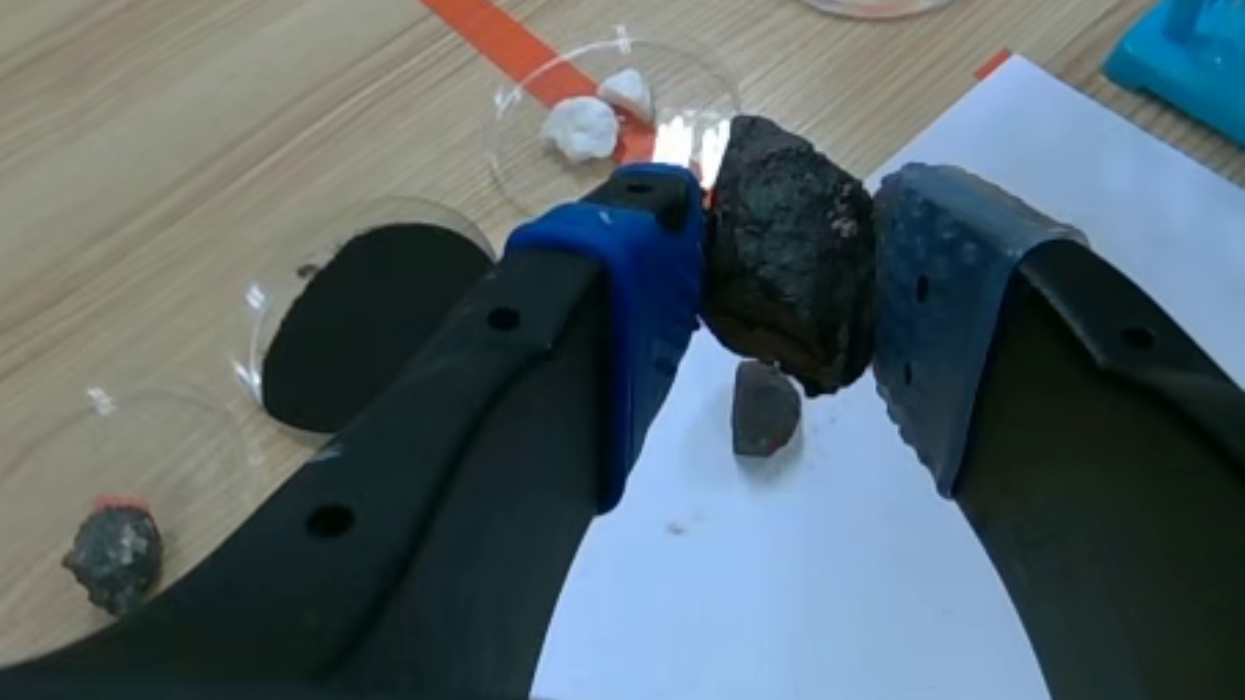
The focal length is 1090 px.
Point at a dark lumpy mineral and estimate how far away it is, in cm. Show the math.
Position in the image: (794, 219)
Endpoints: (709, 252), (874, 261)
Size in the image = √((874 - 709)² + (261 - 252)²) = 165 px
Actual size ≈ 2.3 cm
Distance from the camera = focal length · actual size / size in the image = 1090 · 2.3 / 165 = 15.2 cm
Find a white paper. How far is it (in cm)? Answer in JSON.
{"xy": [794, 651], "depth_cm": 27.9}
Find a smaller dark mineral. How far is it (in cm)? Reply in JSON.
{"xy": [114, 558], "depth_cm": 30.5}
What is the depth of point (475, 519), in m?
0.09
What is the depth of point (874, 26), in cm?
41.0
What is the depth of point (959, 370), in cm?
12.5
